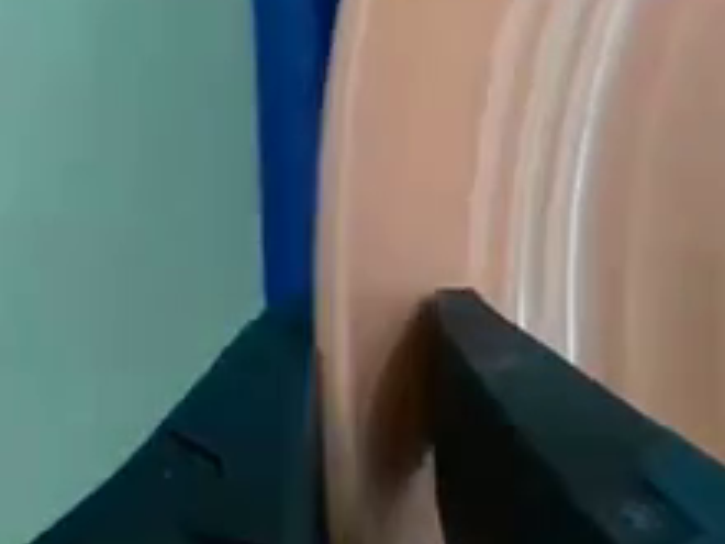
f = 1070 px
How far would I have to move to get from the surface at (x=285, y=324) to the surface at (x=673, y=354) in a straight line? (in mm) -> That's roughly 45 mm.
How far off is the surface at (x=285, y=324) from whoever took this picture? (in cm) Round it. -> 9 cm, roughly.
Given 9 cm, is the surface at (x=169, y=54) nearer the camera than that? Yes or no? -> No.
